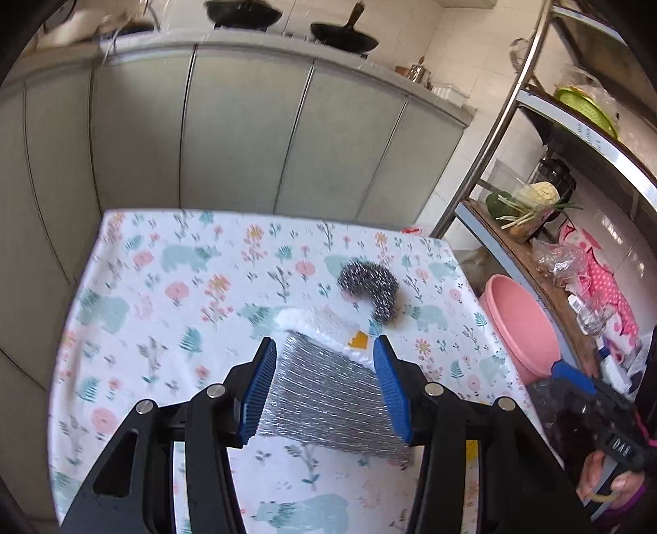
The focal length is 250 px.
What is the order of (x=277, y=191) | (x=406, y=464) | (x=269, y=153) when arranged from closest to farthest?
(x=406, y=464)
(x=269, y=153)
(x=277, y=191)

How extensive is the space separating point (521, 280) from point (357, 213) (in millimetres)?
845

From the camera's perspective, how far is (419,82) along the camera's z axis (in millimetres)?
920

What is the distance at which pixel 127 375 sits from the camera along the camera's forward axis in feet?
0.456

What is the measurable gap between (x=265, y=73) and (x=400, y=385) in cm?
88.3

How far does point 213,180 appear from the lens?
826 mm

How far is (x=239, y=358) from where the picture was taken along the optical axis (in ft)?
0.612

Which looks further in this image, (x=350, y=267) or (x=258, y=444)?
(x=350, y=267)

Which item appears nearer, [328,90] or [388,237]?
[388,237]

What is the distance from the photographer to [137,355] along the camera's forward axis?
0.153 meters

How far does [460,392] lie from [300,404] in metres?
0.172

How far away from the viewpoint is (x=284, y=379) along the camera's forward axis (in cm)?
18.0

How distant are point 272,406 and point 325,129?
90.8cm

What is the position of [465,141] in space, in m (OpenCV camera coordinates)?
(0.658, -0.661, 0.945)

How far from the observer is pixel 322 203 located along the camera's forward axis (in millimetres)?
1070

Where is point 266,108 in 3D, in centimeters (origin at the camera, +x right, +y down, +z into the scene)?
(-20.1, -56.9, 68.5)

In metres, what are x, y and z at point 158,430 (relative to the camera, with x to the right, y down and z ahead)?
(-0.053, 0.047, 0.056)

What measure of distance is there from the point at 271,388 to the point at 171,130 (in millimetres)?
870

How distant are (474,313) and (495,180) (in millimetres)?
429

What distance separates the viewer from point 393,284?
0.816 feet

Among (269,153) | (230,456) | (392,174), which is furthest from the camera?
(392,174)

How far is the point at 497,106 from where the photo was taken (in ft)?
2.409

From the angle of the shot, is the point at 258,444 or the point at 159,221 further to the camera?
the point at 159,221
